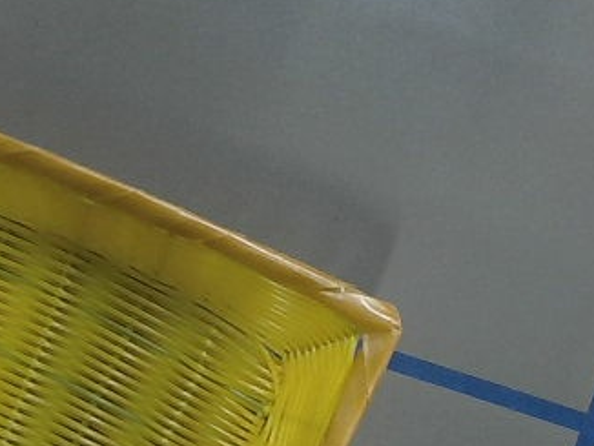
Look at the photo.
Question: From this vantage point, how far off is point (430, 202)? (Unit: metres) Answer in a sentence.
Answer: The range from the camera to point (430, 202) is 0.412 metres.

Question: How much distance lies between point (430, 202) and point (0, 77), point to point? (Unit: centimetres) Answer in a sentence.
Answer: Taking depth into account, point (430, 202) and point (0, 77) are 21.4 centimetres apart.

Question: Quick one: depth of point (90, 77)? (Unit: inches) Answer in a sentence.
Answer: The distance between the lens and point (90, 77) is 16.2 inches.

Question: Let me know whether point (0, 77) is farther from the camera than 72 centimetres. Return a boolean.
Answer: False

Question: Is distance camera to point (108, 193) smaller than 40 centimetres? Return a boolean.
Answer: True

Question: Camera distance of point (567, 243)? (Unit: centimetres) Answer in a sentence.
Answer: Measured from the camera, point (567, 243) is 41.3 centimetres away.

